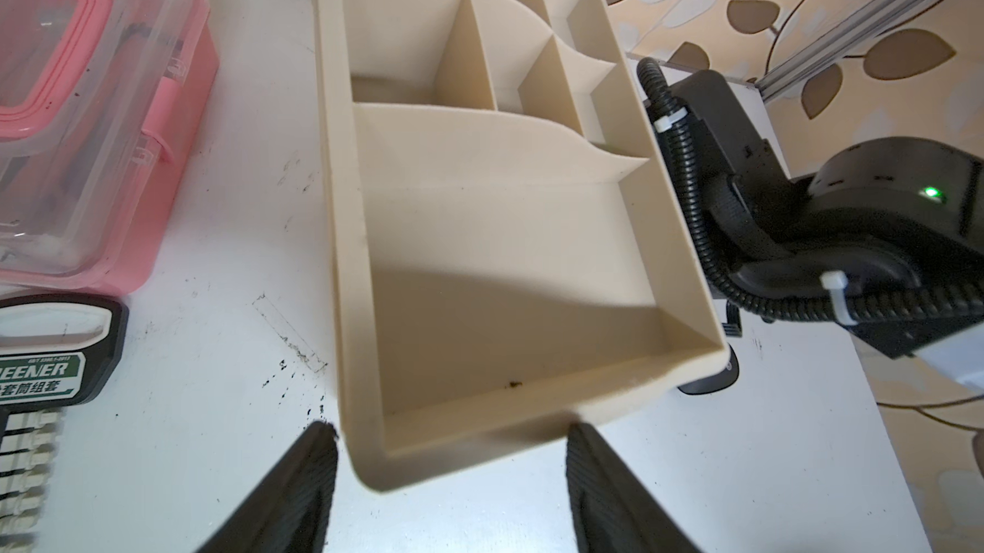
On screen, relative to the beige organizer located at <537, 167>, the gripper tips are lower.
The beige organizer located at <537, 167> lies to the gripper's right.
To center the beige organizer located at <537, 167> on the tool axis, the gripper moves 3.7 cm right and 3.9 cm up.
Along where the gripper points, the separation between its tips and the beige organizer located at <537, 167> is 9.3 cm.
